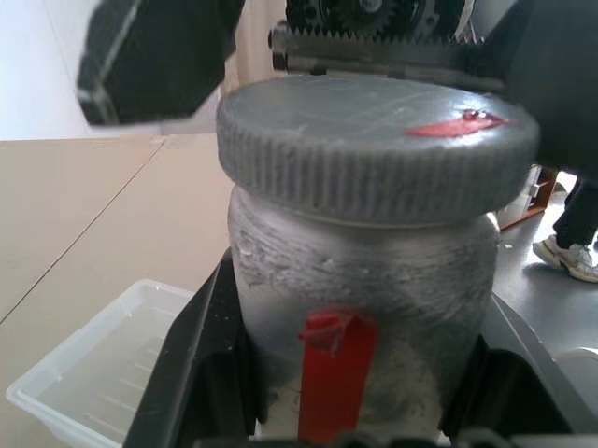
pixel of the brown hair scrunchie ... Not found
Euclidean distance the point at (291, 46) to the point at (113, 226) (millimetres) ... 370
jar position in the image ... (356, 281)
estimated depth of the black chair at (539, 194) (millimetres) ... Not in this picture
